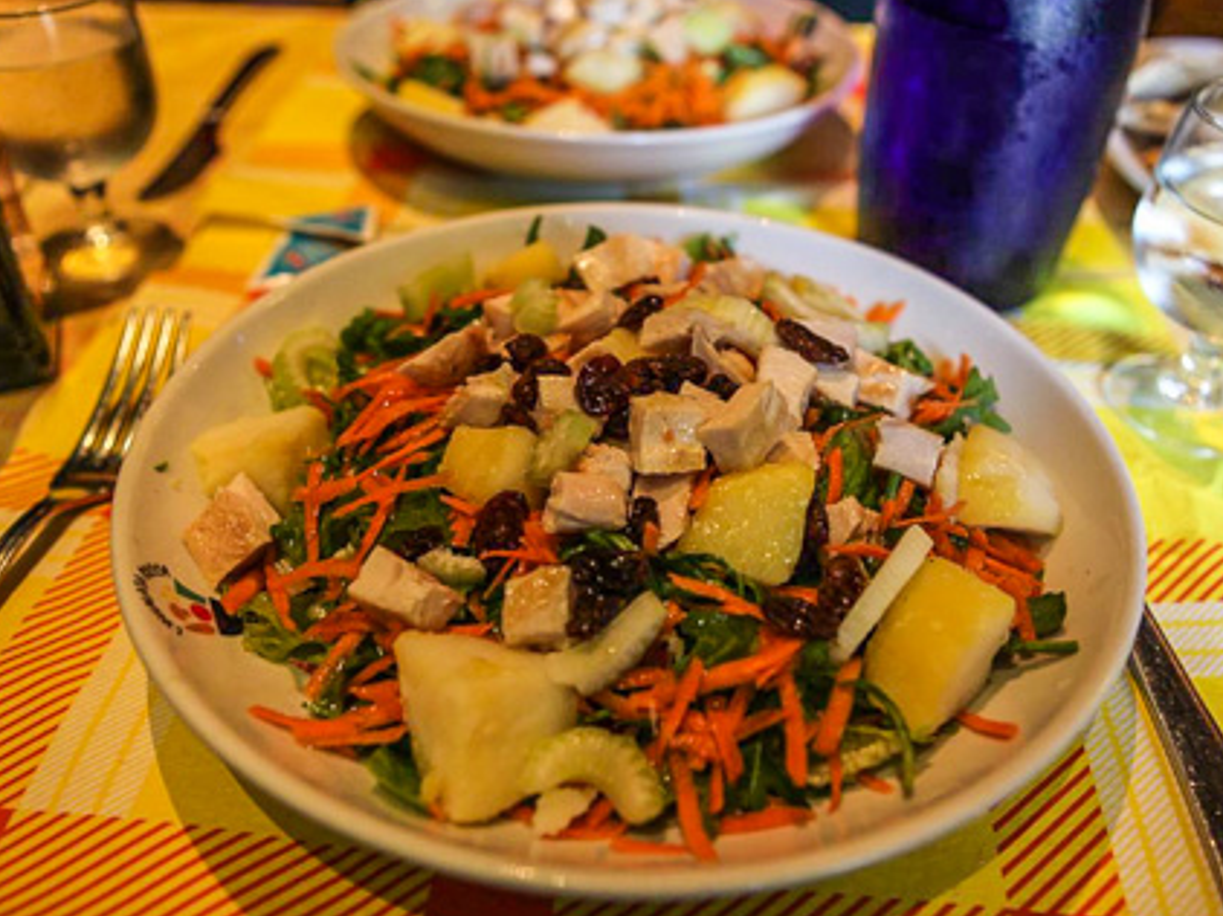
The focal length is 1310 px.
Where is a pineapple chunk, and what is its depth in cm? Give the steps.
Pixel: (476, 720)
Edges: (459, 636), (494, 815)
Span in the image = √((494 - 459)² + (815 - 636)²) = 182 px
Actual span ≈ 4.1 cm
Distance = focal length · actual span / span in the image = 1310 · 4.1 / 182 = 29.5 cm
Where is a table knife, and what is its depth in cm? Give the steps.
Pixel: (207, 131)
Edges: (157, 198), (270, 44)
Span in the image = √((270 - 157)² + (198 - 44)²) = 191 px
Actual span ≈ 8.6 cm
Distance = focal length · actual span / span in the image = 1310 · 8.6 / 191 = 59.0 cm
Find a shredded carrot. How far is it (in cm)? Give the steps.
Pixel: (792, 729)
Edges: (786, 671), (798, 784)
Span in the image = √((798 - 786)² + (784 - 671)²) = 114 px
Actual span ≈ 2.7 cm
Distance = focal length · actual span / span in the image = 1310 · 2.7 / 114 = 31.0 cm
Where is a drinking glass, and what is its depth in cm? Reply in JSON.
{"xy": [68, 105], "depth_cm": 48.3}
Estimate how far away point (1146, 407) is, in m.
0.452
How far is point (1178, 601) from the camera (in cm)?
37.3
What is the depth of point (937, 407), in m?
0.390
